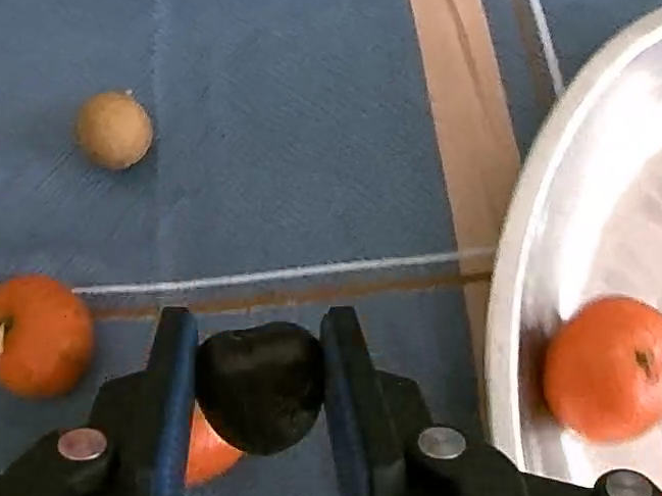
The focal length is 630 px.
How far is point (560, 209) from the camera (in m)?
0.165
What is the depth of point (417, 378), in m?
0.173
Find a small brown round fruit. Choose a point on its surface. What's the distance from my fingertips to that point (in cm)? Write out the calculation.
Where the fingertips would meet: pixel (257, 338), depth ≈ 12.9 cm
Small brown round fruit: pixel (114, 130), depth ≈ 20.2 cm
Forward = object depth - fingertip depth = 20.2 - 12.9 = 7.3 cm
Right of the fingertips ≈ -4.6 cm
Down from the fingertips ≈ -4.8 cm
Distance = sqrt(forward^2 + right^2 + down^2) = sqrt(7.3^2 + (-4.6)^2 + (-4.8)^2) = 9.9 cm
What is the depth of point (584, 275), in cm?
17.2
